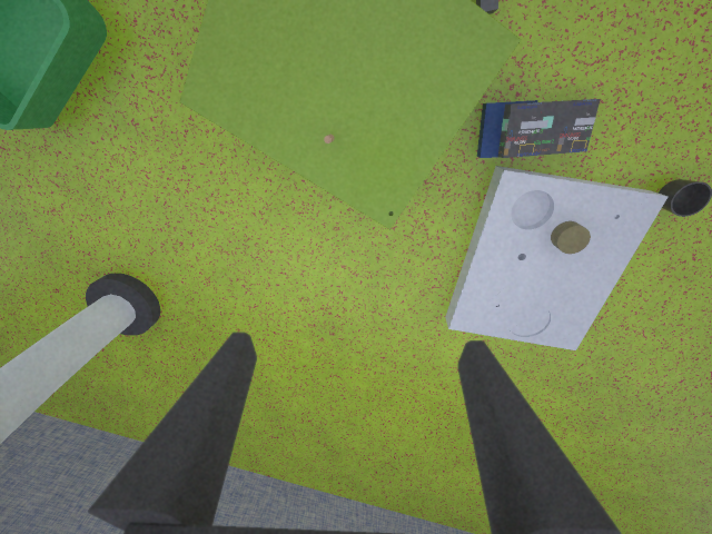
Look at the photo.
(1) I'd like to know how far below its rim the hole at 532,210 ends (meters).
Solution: 0.01
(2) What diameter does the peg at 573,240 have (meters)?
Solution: 0.03
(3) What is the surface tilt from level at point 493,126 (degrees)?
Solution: 0
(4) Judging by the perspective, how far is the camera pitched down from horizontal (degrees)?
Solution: 63
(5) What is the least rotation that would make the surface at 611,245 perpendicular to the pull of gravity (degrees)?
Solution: 0
